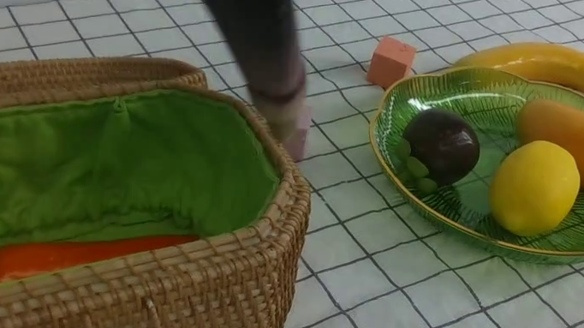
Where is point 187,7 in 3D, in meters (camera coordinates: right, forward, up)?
(-0.117, 0.879, 0.175)

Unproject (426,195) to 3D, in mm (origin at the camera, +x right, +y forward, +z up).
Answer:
(112, 638, -26)

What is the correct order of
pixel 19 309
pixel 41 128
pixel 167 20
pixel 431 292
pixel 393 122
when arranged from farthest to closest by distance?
pixel 167 20
pixel 393 122
pixel 431 292
pixel 41 128
pixel 19 309

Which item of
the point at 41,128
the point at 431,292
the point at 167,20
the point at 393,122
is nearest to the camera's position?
the point at 41,128

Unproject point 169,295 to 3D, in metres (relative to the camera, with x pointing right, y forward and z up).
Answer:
(-0.060, 0.382, -0.065)

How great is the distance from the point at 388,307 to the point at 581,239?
0.184 metres

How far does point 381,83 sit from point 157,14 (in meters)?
0.264

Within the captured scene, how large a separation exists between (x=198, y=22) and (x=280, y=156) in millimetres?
442

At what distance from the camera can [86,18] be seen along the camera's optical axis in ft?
2.735

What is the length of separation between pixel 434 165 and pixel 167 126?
221mm

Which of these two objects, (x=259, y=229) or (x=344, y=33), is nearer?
(x=259, y=229)

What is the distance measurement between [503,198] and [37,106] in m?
0.338

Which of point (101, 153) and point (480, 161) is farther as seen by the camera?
point (480, 161)

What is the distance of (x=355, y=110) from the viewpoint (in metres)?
0.753

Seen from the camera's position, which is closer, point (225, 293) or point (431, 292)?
point (225, 293)

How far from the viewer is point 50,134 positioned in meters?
0.486

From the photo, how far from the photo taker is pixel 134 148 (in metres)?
0.514

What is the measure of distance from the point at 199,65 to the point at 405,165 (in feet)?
0.842

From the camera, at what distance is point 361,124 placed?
28.95 inches

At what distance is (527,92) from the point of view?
74.8 centimetres

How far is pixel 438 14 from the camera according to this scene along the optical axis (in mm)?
949

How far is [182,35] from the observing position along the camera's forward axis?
32.64 inches

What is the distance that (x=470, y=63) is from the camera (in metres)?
0.768
